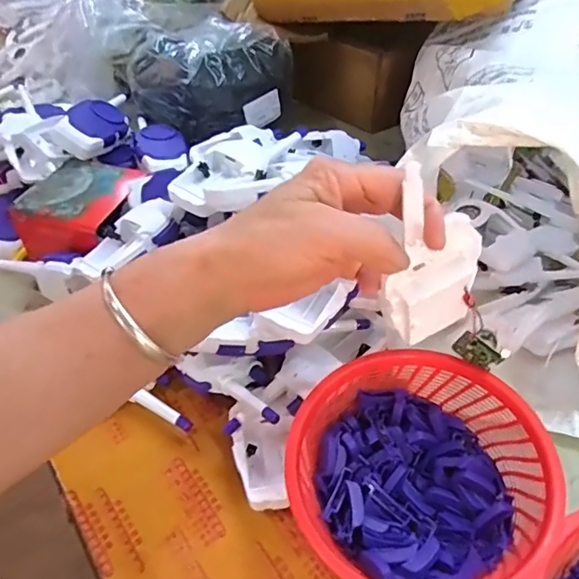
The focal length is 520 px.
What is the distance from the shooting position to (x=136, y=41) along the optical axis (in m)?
0.772

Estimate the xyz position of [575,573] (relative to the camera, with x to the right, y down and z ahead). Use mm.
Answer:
(199, 198, 365)

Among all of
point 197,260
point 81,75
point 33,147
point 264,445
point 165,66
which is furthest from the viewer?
point 81,75

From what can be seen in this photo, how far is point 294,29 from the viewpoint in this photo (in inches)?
31.26

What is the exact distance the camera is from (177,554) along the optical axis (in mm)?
402

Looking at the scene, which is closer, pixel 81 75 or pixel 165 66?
pixel 165 66

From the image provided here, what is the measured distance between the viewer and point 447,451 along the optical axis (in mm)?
422

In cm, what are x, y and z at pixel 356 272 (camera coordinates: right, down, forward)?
(4.3, -1.1, 33.5)

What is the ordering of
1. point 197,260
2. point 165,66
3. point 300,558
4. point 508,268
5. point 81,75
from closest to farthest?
point 197,260, point 300,558, point 508,268, point 165,66, point 81,75

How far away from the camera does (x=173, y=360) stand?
30.0 cm

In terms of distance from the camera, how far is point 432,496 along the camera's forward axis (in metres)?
0.406

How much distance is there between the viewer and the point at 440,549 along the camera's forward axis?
0.370 metres

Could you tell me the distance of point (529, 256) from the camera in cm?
55.7

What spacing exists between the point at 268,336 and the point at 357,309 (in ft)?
0.335

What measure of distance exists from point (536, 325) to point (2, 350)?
1.435ft

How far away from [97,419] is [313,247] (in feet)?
0.556

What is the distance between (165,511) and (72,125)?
1.503ft

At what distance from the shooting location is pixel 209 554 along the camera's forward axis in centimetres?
40.2

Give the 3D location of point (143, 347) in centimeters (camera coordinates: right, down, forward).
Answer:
(-8.0, 3.2, 28.9)

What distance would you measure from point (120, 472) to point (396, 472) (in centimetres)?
23.3

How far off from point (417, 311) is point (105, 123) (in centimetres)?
51.1

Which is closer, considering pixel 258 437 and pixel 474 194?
pixel 258 437

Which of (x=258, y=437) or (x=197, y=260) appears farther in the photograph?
(x=258, y=437)
